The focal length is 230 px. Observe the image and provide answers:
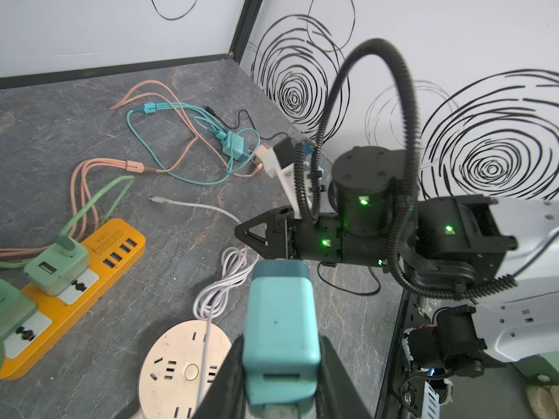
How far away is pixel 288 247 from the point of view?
26.8 centimetres

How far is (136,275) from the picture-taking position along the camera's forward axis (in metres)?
0.30

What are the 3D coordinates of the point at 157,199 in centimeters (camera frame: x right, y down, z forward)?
(-18.6, -1.4, 35.9)

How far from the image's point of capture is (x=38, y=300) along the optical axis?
0.23 meters

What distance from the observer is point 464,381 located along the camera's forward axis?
48.7 centimetres

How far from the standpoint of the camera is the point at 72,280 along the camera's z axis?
235 mm

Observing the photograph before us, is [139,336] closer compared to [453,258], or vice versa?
[453,258]

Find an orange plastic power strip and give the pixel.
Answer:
(119, 246)

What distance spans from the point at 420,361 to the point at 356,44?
24.83 inches

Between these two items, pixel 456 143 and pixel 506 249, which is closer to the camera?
pixel 506 249

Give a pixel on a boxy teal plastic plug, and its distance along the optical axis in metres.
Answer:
(277, 308), 0.087 metres

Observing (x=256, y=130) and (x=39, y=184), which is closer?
(x=39, y=184)

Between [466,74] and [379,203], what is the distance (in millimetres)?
464

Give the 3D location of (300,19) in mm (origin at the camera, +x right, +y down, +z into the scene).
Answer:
(53, -437, 584)

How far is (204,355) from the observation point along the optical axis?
0.880 feet

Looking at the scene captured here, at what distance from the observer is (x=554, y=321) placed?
0.28 metres

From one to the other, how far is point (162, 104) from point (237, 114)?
0.16 m

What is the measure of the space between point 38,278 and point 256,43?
69.7cm

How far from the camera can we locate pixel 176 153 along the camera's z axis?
1.370 feet
